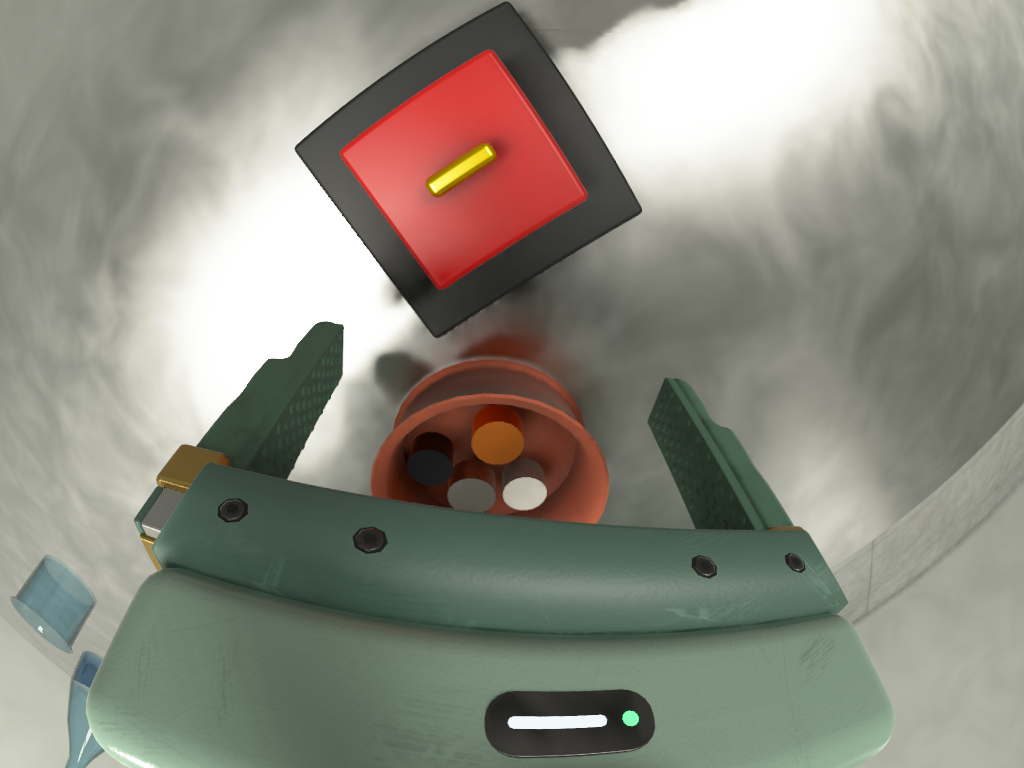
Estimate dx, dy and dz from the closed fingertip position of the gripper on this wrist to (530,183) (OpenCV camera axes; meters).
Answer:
(0.007, -0.052, -0.036)

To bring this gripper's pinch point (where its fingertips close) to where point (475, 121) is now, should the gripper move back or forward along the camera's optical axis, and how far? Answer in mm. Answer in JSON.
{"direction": "back", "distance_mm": 45}

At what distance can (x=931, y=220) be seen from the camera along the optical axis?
16.2 cm

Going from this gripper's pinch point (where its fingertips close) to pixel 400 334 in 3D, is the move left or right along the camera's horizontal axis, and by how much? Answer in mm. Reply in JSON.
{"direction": "left", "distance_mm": 44}

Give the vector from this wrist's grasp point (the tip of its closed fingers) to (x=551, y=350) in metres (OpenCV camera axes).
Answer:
(0.019, -0.011, 0.037)

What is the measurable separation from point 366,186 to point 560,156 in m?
0.06

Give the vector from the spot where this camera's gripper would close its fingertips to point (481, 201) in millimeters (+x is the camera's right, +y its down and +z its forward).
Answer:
(-6, -48, -35)

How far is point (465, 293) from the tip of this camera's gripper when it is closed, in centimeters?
3.3

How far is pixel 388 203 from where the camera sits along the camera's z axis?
4.59 inches

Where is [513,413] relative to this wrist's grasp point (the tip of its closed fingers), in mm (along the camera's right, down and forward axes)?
(3, 16, 42)

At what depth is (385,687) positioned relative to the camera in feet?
0.13

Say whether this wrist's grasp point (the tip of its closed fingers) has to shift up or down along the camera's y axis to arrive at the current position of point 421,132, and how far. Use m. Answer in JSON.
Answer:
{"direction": "up", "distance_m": 0.065}

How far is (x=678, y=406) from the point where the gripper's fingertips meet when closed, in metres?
0.06

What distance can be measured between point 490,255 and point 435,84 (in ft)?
0.17

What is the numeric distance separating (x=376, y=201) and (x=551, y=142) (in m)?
0.05

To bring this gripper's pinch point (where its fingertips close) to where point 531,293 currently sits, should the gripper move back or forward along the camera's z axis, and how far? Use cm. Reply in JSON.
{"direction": "forward", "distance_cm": 2.5}

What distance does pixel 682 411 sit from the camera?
0.14 metres

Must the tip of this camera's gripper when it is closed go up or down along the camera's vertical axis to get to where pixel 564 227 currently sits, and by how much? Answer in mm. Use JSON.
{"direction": "up", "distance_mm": 51}

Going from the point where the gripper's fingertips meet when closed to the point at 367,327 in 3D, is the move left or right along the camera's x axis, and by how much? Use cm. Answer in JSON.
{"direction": "left", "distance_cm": 5.8}

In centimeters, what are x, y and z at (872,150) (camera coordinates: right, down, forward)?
(17.3, -11.2, 14.8)
